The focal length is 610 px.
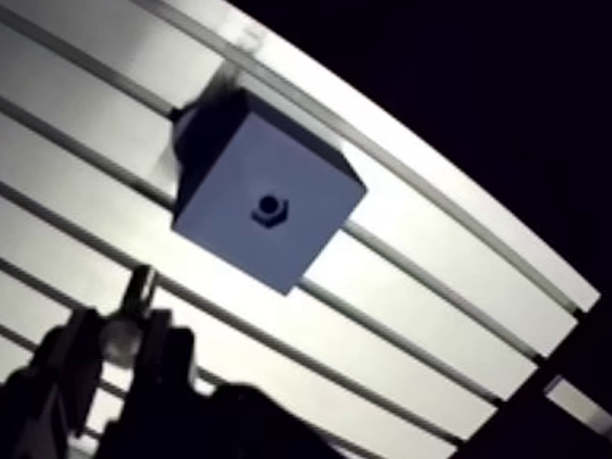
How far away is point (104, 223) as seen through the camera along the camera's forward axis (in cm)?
37.5

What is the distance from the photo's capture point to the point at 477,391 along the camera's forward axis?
0.479 meters

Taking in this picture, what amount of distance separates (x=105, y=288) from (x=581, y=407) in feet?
6.121

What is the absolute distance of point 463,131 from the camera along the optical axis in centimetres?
105.5

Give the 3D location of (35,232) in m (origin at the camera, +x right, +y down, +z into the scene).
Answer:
(-0.176, 0.000, 0.372)

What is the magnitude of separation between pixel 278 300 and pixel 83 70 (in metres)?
0.199

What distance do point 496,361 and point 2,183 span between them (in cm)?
38.8

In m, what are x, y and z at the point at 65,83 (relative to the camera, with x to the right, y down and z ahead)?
(-0.141, -0.090, 0.338)

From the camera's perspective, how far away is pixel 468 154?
1086mm

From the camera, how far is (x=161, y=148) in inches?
14.27

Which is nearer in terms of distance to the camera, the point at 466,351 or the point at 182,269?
the point at 182,269

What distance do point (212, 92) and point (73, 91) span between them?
84 millimetres

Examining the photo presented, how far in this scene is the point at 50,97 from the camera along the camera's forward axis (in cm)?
33.9

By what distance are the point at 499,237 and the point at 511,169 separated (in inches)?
28.46

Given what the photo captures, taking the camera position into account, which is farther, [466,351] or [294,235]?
[466,351]

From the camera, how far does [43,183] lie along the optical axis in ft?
1.180

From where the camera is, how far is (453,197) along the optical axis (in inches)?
15.77

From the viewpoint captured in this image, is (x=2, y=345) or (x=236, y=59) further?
(x=2, y=345)

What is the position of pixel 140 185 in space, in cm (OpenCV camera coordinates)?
(-10.4, -2.9, 37.8)

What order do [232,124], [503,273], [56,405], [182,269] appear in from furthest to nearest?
[503,273]
[182,269]
[232,124]
[56,405]

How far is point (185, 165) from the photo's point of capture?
36.0 cm

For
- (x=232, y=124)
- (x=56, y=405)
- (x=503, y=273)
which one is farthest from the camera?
(x=503, y=273)

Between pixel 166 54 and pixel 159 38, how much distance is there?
1.0cm
